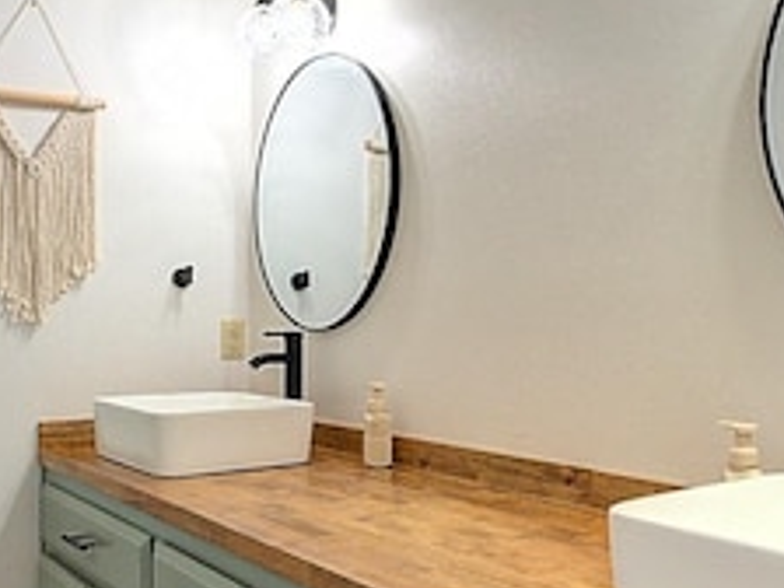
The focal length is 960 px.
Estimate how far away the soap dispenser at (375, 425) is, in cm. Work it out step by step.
Edge pixels: (378, 381), (377, 469)
Physical size ≈ 19.2 cm
Size in pixels = √((378 − 377)² + (469 − 381)²) = 88 px
Distance = focal length × physical size ÷ size in pixels = 960 × 19.2 ÷ 88 = 209.5 cm
